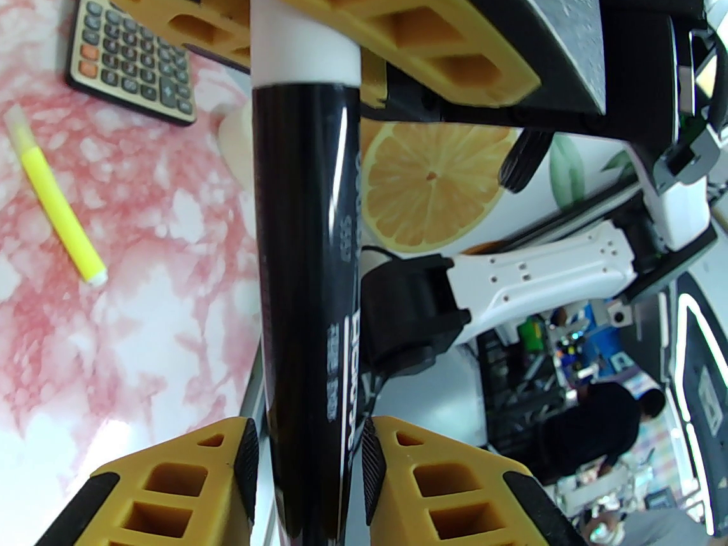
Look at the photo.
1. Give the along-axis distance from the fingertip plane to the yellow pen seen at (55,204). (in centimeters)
15.5
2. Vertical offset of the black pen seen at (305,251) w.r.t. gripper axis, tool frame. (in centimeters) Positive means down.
-5.2
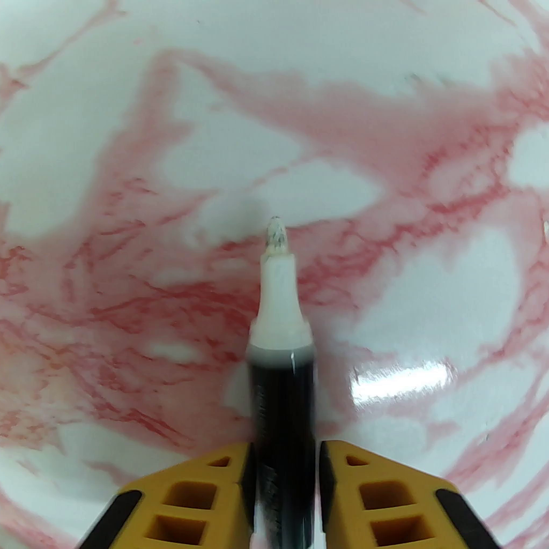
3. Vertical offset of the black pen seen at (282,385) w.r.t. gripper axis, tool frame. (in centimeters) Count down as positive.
-3.0
